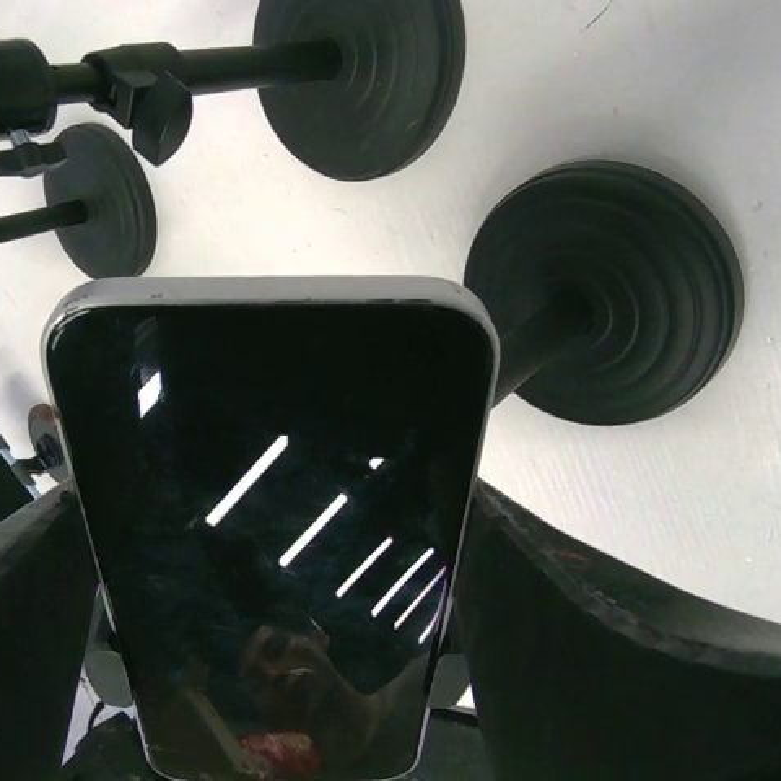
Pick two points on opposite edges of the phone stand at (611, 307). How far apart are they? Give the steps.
True size ≈ 11.1 cm
Edges: (573, 163), (642, 421)
Apparent size = sqrt((642 - 573)^2 + (421 - 163)^2) = 267 px
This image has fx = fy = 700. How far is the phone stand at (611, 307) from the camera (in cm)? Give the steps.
Distance from the camera = focal length * true size / apparent size = 700 * 11.1 / 267 = 29.1 cm
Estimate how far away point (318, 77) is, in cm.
31.7
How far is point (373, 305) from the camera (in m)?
0.103
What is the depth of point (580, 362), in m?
0.300
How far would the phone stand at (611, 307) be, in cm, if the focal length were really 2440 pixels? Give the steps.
Distance from the camera = focal length * true size / apparent size = 2440 * 11.1 / 267 = 101.4 cm
